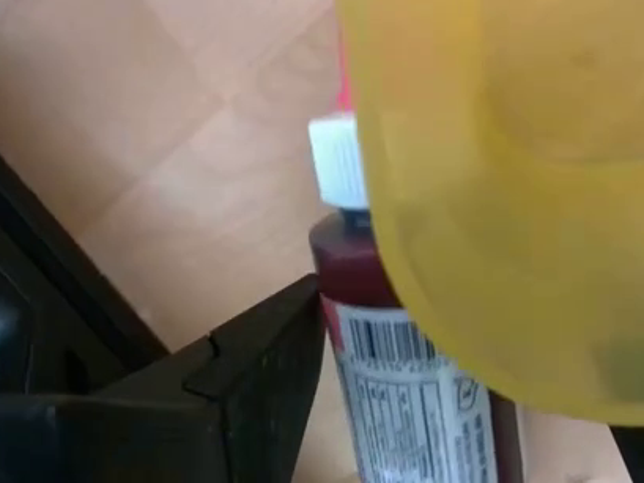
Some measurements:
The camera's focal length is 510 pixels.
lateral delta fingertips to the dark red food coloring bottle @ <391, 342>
Left 9 millimeters.
